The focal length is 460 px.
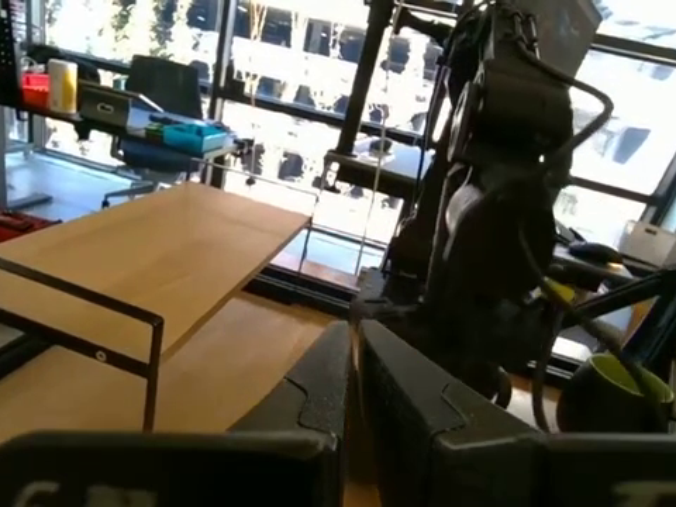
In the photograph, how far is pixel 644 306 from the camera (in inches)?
27.90

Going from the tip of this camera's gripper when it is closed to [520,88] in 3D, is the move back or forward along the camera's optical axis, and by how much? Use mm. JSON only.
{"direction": "forward", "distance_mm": 231}

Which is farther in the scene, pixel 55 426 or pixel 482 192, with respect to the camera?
pixel 55 426

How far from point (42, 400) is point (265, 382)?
0.229m

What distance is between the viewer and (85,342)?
29.2 centimetres

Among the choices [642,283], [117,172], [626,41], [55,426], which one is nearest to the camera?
[55,426]

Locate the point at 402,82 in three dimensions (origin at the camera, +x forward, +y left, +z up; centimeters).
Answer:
(301.4, -41.2, 111.5)

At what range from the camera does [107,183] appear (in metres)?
3.497

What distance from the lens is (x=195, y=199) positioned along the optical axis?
609 mm

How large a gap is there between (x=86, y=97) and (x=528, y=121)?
86.27 inches

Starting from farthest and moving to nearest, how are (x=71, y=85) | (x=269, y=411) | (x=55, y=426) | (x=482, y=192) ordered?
1. (x=71, y=85)
2. (x=55, y=426)
3. (x=482, y=192)
4. (x=269, y=411)

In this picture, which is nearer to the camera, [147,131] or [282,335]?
[282,335]

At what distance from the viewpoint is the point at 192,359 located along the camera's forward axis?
533mm

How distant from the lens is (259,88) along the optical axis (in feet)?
10.559

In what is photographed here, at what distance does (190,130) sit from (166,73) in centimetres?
134.0

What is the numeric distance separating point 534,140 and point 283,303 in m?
0.471

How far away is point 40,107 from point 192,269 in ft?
6.938

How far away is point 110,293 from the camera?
0.346 m

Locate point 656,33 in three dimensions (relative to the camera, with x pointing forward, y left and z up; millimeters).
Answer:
(2936, -1961, 1358)

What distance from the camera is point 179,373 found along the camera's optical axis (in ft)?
1.660

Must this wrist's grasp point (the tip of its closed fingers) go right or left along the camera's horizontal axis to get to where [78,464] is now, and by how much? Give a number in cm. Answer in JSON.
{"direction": "left", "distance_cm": 2.3}

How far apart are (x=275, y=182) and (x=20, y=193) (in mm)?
1744

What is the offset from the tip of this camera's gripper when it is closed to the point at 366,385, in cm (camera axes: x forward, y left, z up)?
(-1.8, -0.3, -0.6)

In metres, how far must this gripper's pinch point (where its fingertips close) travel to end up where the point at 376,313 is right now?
0.267

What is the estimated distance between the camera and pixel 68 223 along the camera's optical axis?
44.0 cm

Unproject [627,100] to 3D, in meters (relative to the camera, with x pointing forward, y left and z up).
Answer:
(3.094, -1.885, 0.998)

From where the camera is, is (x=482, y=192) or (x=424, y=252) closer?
(x=482, y=192)
